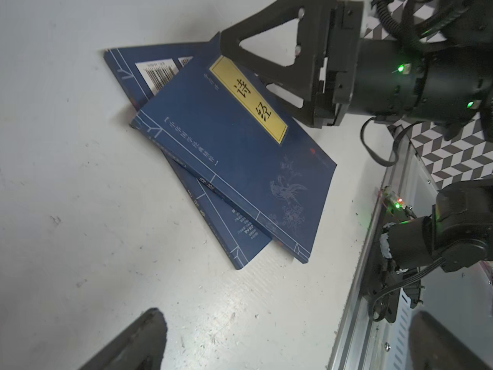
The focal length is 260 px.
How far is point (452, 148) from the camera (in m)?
0.614
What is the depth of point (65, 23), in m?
0.205
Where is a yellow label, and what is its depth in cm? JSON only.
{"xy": [223, 68], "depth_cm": 26.0}
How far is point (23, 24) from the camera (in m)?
0.186
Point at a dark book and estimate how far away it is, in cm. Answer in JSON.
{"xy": [144, 67], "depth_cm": 22.8}
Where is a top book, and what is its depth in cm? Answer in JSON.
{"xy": [213, 120], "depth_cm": 23.9}
